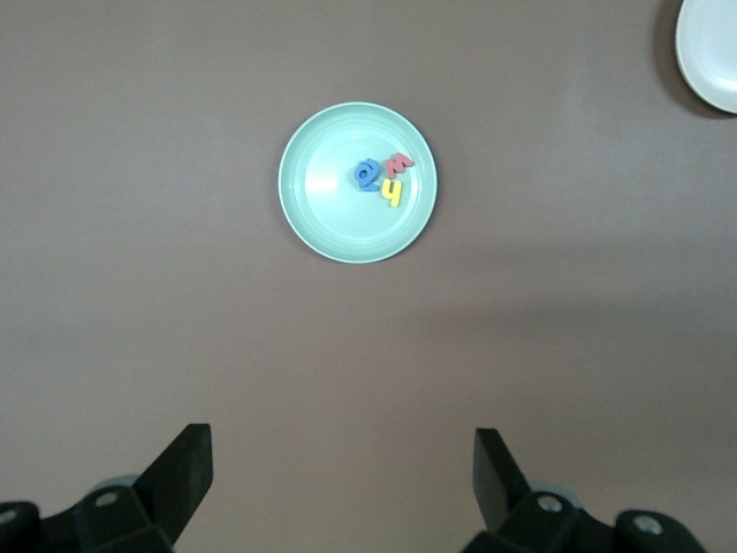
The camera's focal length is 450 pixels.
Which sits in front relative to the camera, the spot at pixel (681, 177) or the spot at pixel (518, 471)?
The spot at pixel (518, 471)

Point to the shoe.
Not found

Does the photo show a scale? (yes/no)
No

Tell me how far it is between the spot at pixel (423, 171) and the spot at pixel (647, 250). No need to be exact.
Roughly 32 cm

